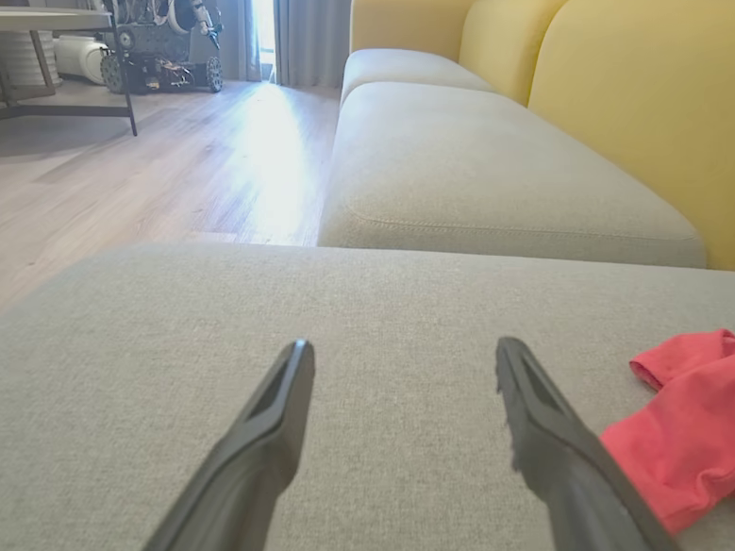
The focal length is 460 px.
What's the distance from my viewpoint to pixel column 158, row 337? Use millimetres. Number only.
311

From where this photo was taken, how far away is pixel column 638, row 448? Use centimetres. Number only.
20.9

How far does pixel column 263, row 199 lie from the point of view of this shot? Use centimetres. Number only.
158.6

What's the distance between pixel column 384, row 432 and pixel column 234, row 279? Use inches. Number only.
8.0

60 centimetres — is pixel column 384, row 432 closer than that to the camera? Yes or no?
Yes.

